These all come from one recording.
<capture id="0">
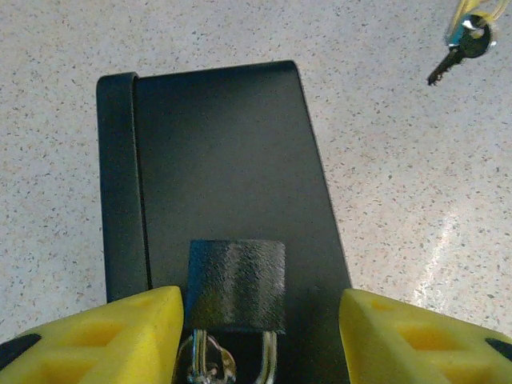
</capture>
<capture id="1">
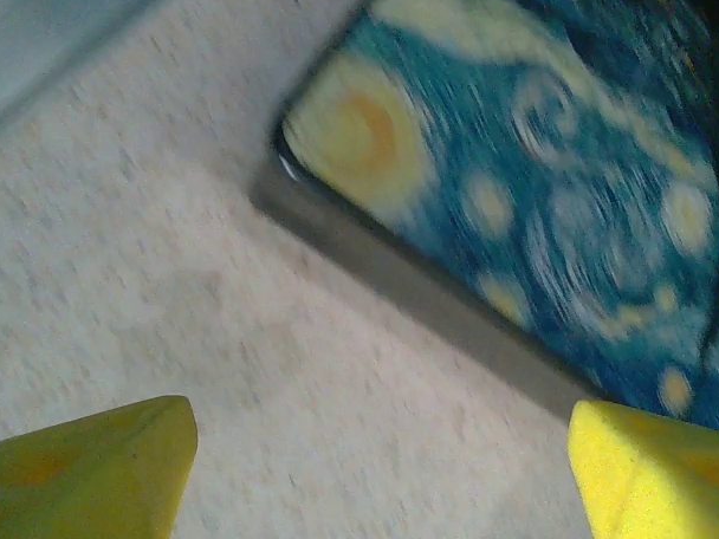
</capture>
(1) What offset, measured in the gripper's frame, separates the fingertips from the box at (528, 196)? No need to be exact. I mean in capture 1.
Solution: Move 5 centimetres right, 2 centimetres up and 9 centimetres forward.
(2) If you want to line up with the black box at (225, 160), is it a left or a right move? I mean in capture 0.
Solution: Left for the black box at (225, 160).
